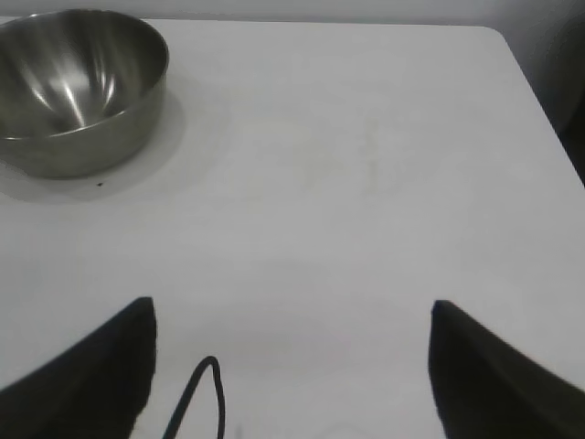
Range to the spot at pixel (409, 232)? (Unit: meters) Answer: 0.423 m.
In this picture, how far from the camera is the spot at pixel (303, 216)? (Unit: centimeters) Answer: 43.6 cm.
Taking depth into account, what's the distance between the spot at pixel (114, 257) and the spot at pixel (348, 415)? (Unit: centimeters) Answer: 23.1 cm.
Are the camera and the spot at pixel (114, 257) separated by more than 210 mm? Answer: Yes.
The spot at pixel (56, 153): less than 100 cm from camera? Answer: Yes.
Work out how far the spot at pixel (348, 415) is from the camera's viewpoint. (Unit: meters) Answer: 0.320 m.
